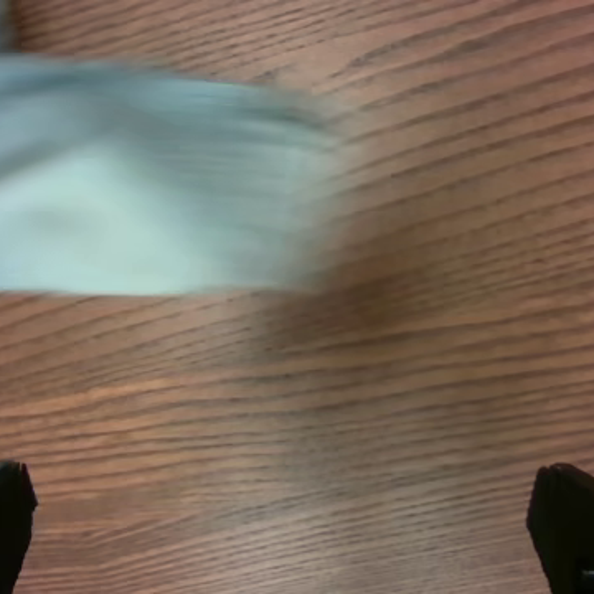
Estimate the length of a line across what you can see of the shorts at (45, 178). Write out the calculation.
Physical size ≈ 10.3 cm
Edges: (43, 291), (49, 60)
Size in pixels = sqrt((49 - 43)^2 + (291 - 60)^2) = 231 px
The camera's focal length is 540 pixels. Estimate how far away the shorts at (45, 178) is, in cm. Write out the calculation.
Depth = focal length * physical size / size in pixels = 540 * 10.3 / 231 = 24.1 cm
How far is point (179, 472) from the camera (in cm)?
26.3
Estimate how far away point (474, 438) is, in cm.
24.8
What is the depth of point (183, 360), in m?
0.25
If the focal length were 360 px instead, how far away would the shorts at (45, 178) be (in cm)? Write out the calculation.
Depth = focal length * physical size / size in pixels = 360 * 10.3 / 231 = 16.1 cm
